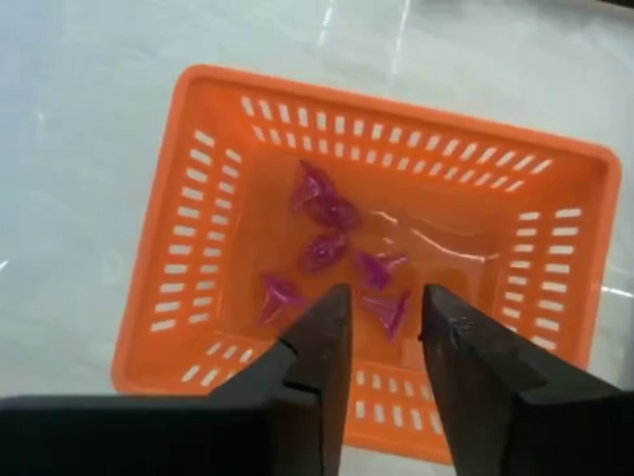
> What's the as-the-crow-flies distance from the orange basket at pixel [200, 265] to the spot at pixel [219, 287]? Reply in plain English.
My estimate is 2.0 cm.
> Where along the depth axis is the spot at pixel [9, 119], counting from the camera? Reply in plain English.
Depth: 21.0 cm.
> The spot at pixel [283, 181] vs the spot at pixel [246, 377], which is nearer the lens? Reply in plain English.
It looks like the spot at pixel [246, 377] is nearer.
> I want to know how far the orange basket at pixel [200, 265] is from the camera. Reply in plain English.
The orange basket at pixel [200, 265] sits about 17.6 cm away.
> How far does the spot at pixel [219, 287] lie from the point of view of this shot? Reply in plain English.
Its depth is about 19.2 cm.
